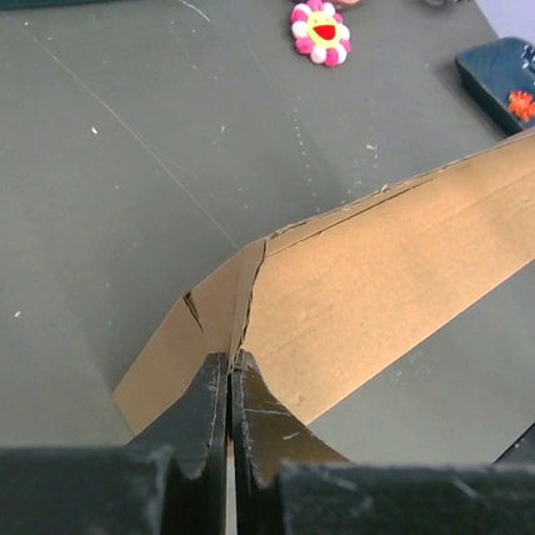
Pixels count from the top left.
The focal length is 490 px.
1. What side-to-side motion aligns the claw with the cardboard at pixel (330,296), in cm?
3.8 centimetres to the right.
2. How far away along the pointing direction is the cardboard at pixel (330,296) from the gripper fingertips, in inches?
1.6 inches.
